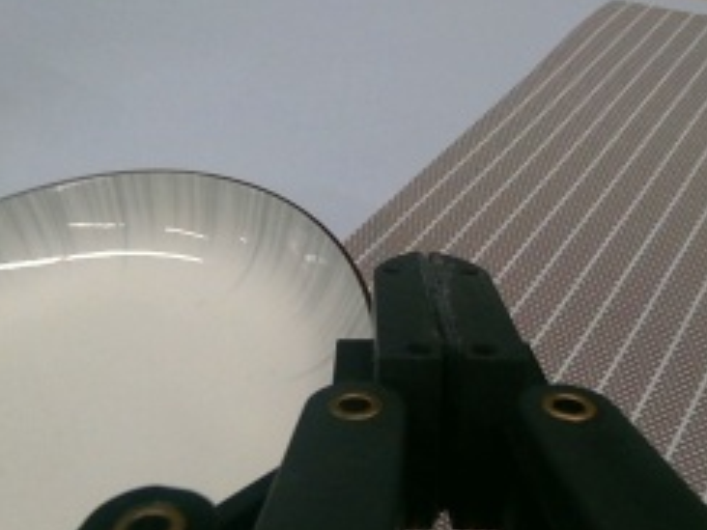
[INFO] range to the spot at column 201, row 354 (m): 0.206
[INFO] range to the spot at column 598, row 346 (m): 0.202
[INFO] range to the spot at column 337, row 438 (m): 0.064
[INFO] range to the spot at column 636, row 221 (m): 0.243
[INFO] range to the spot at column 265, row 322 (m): 0.204
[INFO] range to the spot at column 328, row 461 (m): 0.061
